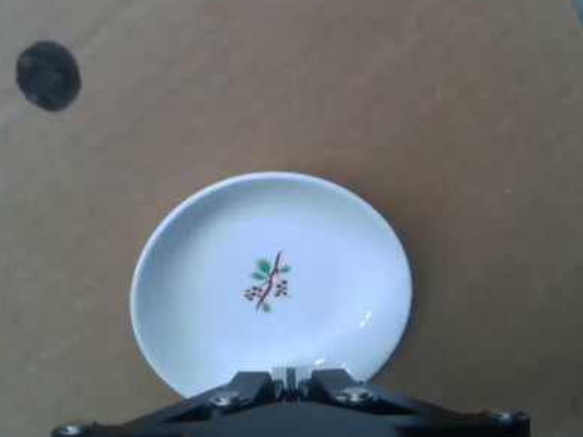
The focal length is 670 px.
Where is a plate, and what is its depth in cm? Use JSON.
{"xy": [272, 288], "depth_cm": 24.2}
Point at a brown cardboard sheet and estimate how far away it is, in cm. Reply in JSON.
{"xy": [370, 60], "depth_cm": 23.4}
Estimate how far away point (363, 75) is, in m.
0.235
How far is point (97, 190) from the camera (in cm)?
24.0
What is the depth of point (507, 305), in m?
0.280
